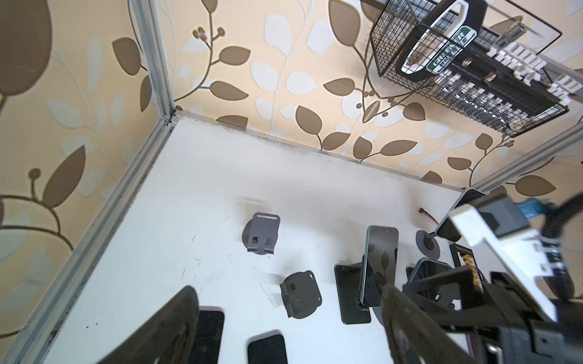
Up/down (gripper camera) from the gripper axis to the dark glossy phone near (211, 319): down
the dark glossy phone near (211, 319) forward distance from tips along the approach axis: 6.6 inches
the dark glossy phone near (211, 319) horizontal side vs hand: left
